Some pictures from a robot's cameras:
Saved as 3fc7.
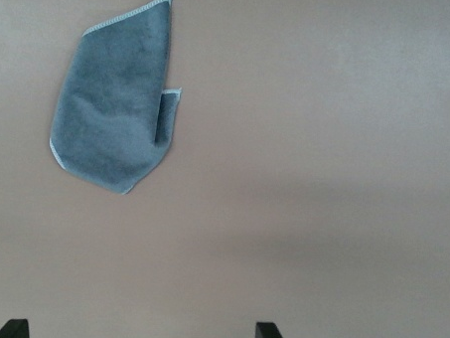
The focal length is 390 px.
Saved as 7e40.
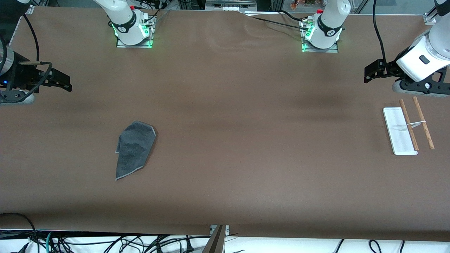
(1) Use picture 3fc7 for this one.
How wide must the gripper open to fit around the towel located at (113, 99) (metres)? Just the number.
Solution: 0.164
